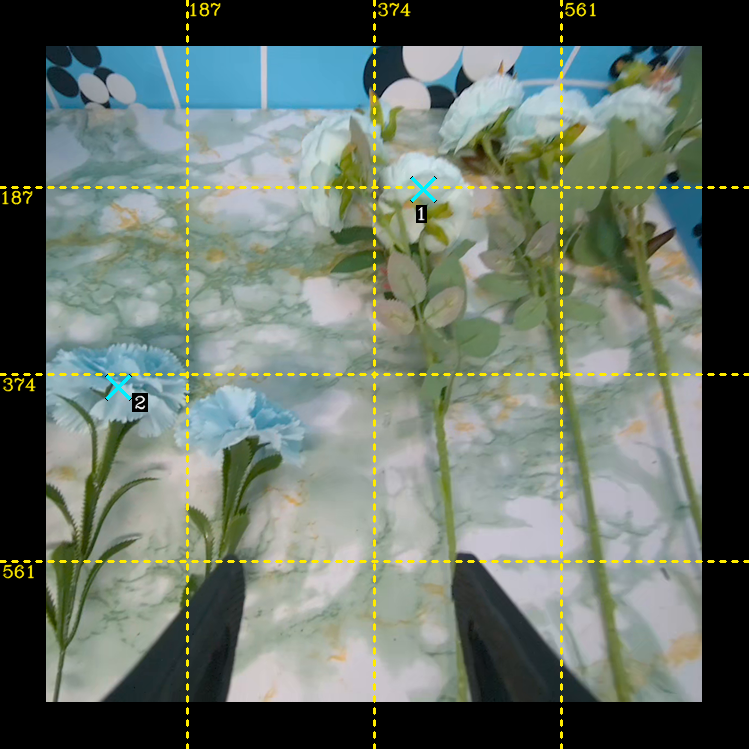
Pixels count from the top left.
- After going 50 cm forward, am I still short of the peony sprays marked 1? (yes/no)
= No
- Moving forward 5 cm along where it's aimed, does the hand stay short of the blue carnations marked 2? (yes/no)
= Yes
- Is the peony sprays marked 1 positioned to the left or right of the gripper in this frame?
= right
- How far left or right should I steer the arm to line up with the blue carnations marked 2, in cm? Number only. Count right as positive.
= -12.4
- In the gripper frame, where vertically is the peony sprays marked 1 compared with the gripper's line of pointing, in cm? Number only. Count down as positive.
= -7.6
